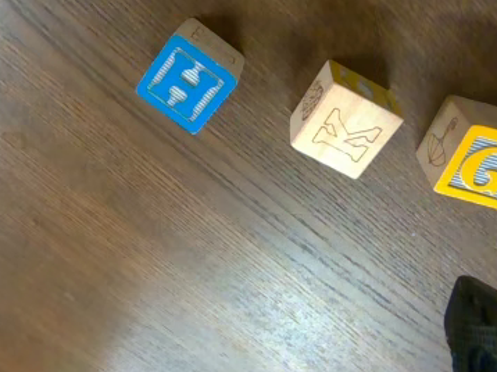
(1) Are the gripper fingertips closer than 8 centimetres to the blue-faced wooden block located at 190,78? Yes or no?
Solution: no
